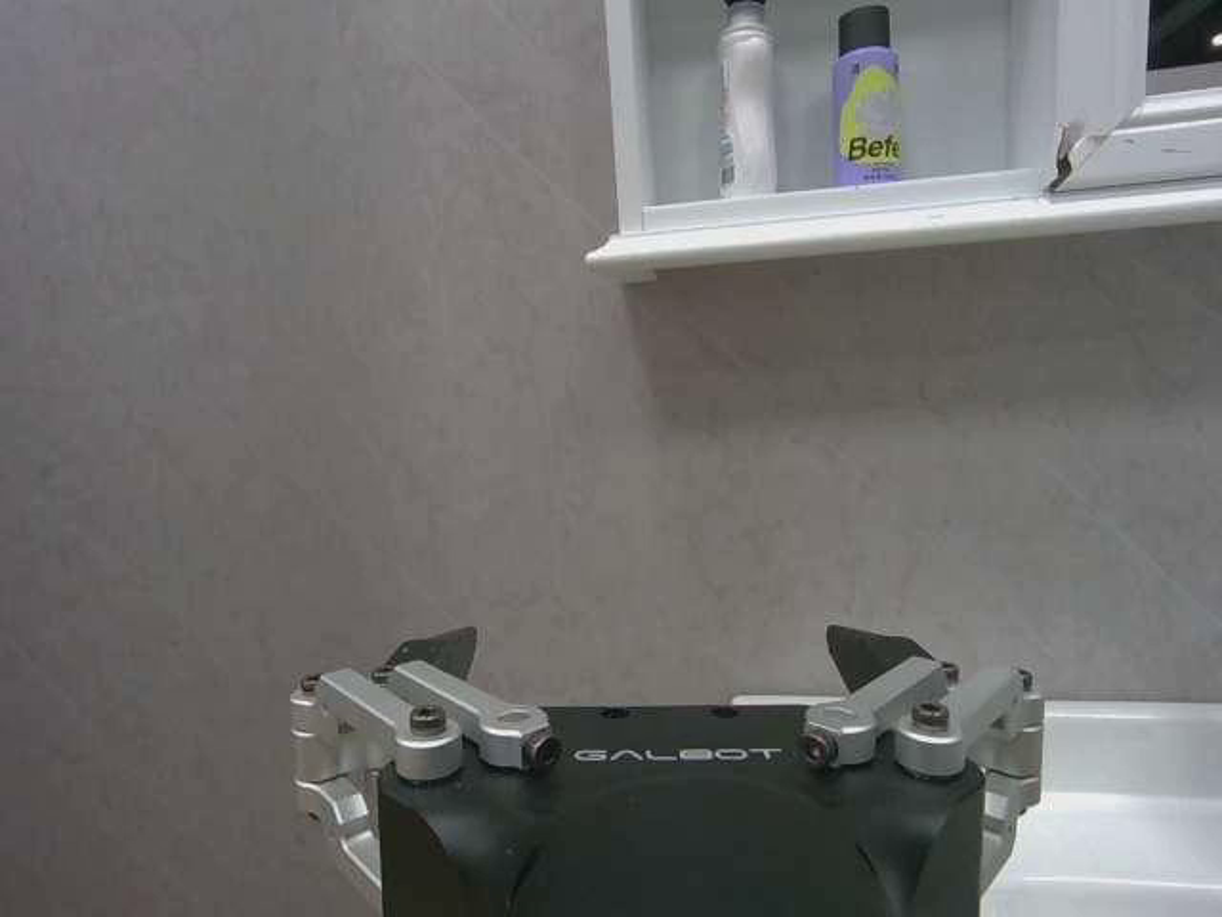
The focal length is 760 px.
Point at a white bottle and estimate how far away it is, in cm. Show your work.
Location: (749, 134)
Edge pixels: (724, 98), (772, 98)
Size in the image = 772 − 724 = 48 px
Physical size ≈ 3.4 cm
Distance from the camera = focal length × physical size ÷ size in the image = 760 × 3.4 ÷ 48 = 53.8 cm
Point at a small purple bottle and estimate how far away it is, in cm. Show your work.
Location: (867, 67)
Edge pixels: (835, 96), (898, 94)
Size in the image = √((898 − 835)² + (96 − 94)²) = 63 px
Physical size ≈ 4.2 cm
Distance from the camera = focal length × physical size ÷ size in the image = 760 × 4.2 ÷ 63 = 50.7 cm
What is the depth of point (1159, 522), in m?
0.591
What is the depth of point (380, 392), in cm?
70.1
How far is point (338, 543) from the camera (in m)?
0.736
